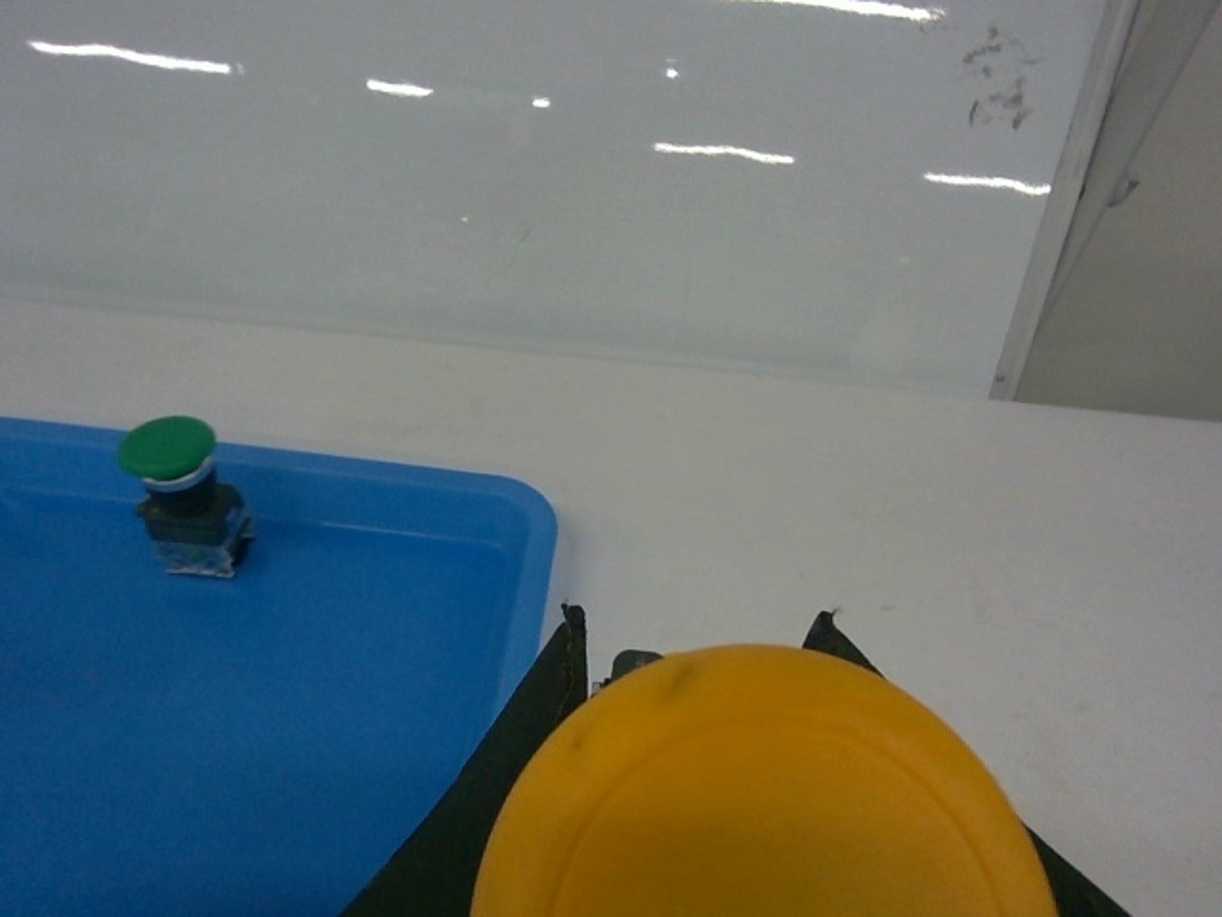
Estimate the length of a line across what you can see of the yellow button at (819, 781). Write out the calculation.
True size ≈ 4.2 cm
Opposite edges: (518, 781), (995, 781)
Apparent size = 995 − 518 = 477 px
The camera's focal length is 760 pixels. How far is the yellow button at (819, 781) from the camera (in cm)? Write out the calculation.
Depth = focal length × true size / apparent size = 760 × 4.2 / 477 = 6.7 cm
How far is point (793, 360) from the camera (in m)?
0.570
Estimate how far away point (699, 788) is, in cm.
6.5
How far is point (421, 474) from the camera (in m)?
0.392
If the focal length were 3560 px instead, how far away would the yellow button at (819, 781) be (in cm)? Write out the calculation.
Depth = focal length × true size / apparent size = 3560 × 4.2 / 477 = 31.3 cm
